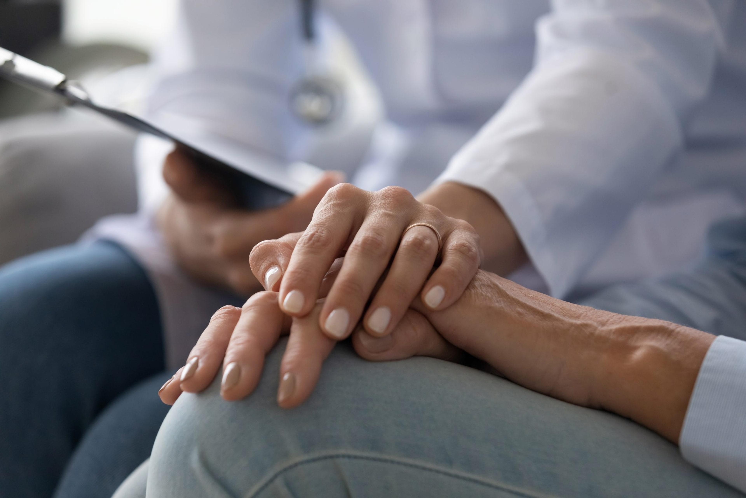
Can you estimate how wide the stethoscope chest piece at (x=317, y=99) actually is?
approximately 45 millimetres
